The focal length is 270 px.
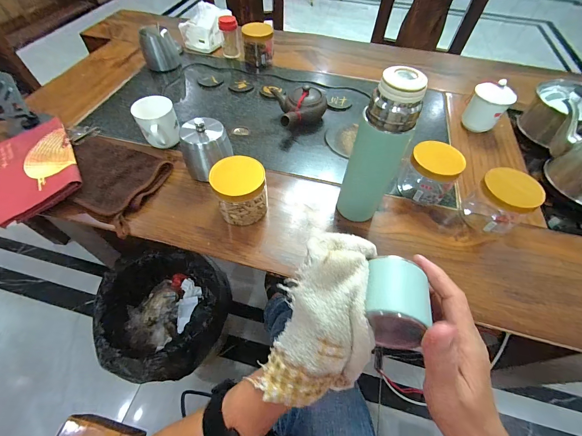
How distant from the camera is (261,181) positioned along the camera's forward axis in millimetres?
405

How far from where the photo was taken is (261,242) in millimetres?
432

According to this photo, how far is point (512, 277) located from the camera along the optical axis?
0.408m

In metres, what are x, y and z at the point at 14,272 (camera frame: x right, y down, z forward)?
(-1.125, 0.223, 1.092)

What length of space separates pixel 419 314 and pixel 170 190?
444mm

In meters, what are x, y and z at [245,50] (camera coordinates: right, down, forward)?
(-0.123, -0.455, 0.730)

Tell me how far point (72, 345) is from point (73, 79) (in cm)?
88.4

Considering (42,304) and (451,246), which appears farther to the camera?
(42,304)

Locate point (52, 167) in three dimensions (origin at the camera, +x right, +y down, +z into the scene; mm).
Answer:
(-415, -88, 468)

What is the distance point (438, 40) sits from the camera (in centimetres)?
119.6

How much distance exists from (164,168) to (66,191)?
15.2 cm

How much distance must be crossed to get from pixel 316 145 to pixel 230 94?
284 mm

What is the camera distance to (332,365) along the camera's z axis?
0.714 ft

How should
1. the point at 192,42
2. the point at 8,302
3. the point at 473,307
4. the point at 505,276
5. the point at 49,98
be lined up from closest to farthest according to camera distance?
the point at 473,307, the point at 505,276, the point at 49,98, the point at 192,42, the point at 8,302

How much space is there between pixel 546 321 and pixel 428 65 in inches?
27.64

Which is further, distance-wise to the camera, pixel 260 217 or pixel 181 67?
pixel 181 67

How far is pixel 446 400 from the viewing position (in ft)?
0.646

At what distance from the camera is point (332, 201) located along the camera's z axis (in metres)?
0.479

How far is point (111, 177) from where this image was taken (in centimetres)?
47.4

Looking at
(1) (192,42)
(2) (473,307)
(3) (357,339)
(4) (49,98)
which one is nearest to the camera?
(3) (357,339)

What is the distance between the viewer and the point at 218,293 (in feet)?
2.381

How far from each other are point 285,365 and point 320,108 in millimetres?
533

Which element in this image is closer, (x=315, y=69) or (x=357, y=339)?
(x=357, y=339)
